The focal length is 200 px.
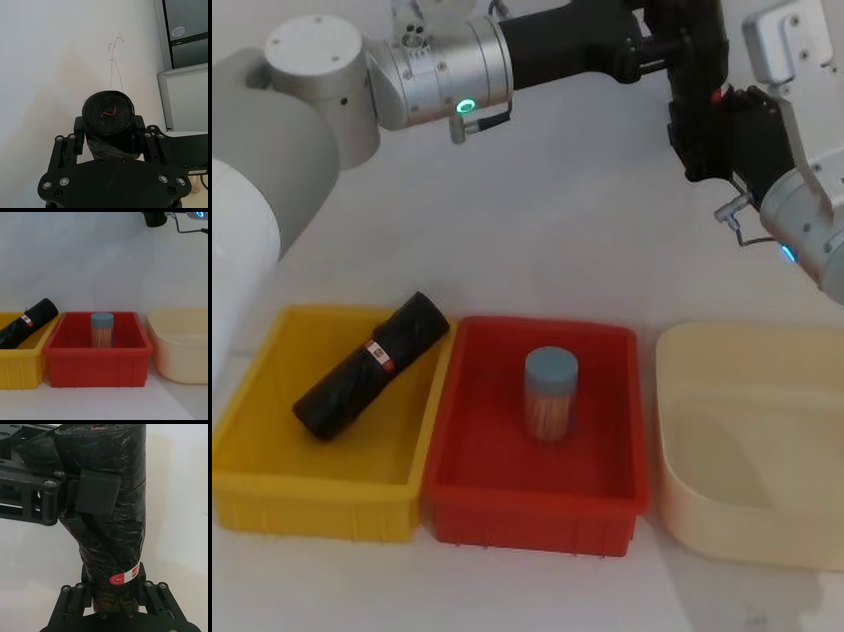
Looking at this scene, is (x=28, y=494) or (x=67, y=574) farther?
(x=67, y=574)

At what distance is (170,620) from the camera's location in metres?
0.11

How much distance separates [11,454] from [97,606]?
12.1 centimetres

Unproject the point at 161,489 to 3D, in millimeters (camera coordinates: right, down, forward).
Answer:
(50, -33, 173)

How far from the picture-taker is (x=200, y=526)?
0.17 meters

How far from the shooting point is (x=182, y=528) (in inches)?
6.99

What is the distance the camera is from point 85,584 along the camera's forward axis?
0.15 m

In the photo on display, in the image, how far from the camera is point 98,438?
85 millimetres

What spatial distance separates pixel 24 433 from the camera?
0.12 metres

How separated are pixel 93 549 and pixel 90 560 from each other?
1.2 centimetres

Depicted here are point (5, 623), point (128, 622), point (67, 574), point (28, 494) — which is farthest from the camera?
point (5, 623)

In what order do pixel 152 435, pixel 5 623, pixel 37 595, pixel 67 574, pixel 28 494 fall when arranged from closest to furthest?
1. pixel 28 494
2. pixel 152 435
3. pixel 67 574
4. pixel 37 595
5. pixel 5 623

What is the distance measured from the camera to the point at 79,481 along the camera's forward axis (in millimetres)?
90

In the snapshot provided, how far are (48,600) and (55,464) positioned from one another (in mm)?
205

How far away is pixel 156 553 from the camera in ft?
0.63

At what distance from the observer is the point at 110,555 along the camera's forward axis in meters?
0.13

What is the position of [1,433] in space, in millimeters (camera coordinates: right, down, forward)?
(-51, -47, 98)

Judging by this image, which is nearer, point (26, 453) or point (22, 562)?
point (26, 453)

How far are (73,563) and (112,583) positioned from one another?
9.4cm

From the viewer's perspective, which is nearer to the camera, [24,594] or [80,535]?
[80,535]

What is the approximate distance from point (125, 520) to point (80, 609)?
0.221 ft

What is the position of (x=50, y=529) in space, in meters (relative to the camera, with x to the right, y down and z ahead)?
(-0.061, 0.002, 0.228)

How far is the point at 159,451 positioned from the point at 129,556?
3.64 inches
